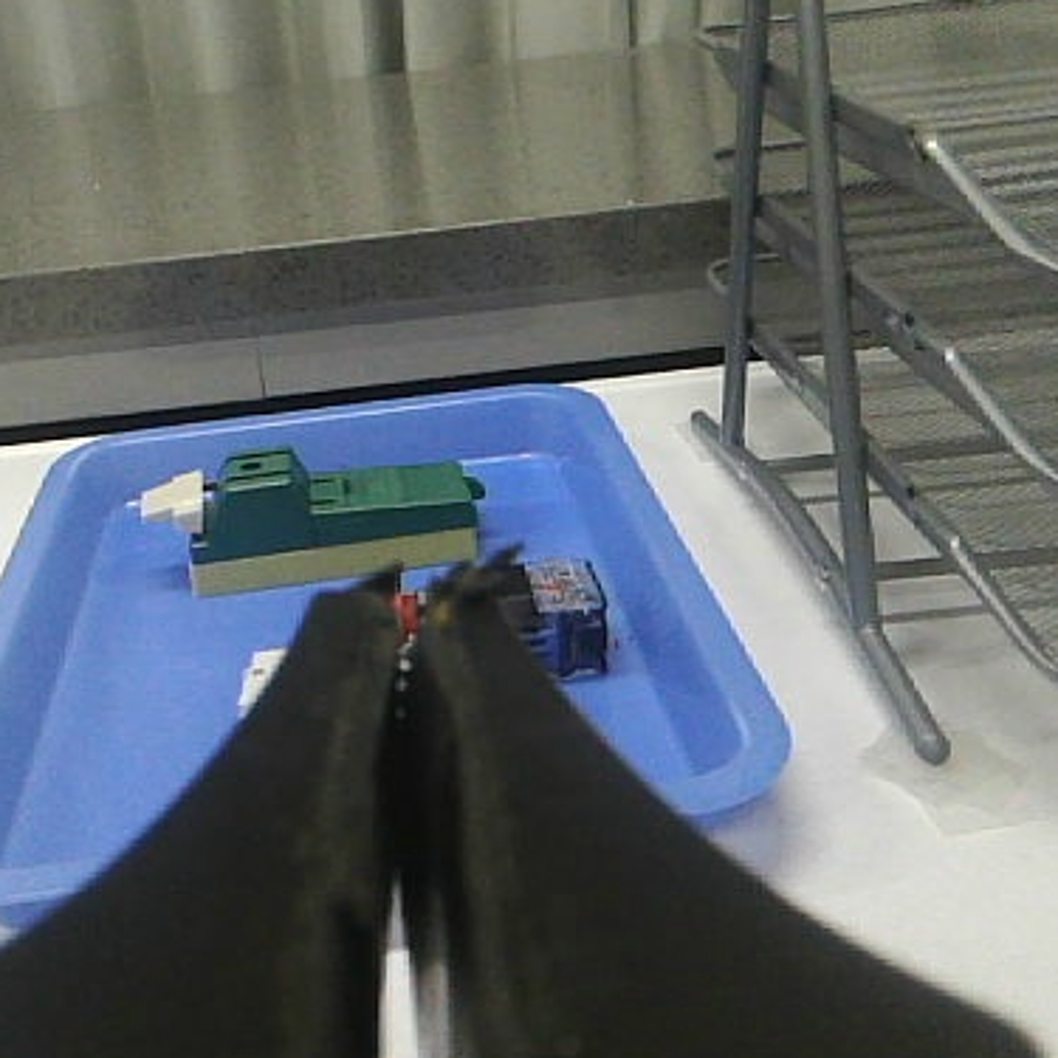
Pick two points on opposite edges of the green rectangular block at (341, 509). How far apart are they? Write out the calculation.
True span ≈ 11.5 cm
Edges: (202, 527), (479, 493)
Span in pixels = √((479 - 202)² + (527 - 493)²) = 279 px
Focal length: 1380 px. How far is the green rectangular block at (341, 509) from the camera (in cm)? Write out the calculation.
Distance from the camera = focal length · true span / span in pixels = 1380 · 11.5 / 279 = 56.9 cm
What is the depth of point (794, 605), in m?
0.524
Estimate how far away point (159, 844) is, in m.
0.079
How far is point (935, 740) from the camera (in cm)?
42.6
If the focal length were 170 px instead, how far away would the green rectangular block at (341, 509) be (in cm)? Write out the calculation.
Distance from the camera = focal length · true span / span in pixels = 170 · 11.5 / 279 = 7.0 cm
